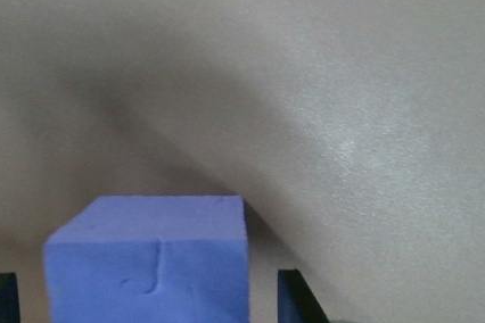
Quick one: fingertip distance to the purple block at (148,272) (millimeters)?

42

